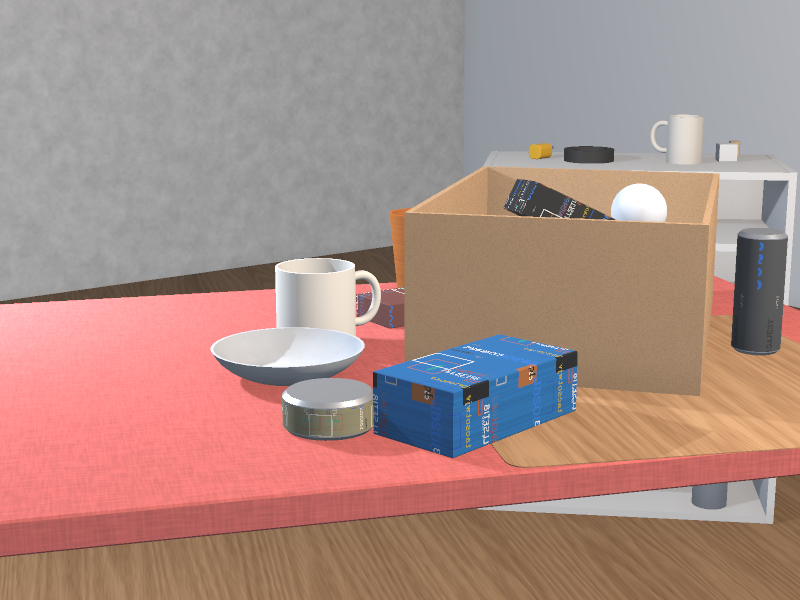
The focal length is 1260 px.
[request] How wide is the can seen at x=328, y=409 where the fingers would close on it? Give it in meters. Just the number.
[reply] 0.08
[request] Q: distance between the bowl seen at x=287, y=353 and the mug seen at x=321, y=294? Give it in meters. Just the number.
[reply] 0.07
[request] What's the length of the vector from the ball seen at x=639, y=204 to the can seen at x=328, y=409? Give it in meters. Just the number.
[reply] 0.56
